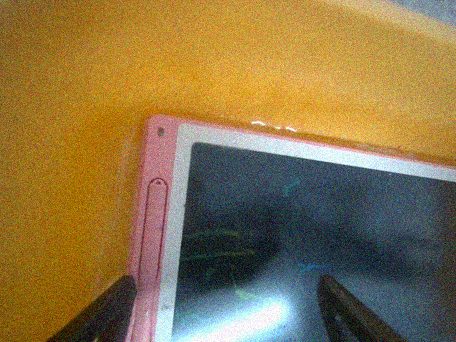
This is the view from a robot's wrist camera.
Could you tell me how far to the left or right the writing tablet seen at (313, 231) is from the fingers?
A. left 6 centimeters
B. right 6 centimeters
B
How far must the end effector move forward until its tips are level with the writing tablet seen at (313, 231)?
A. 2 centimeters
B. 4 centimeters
B
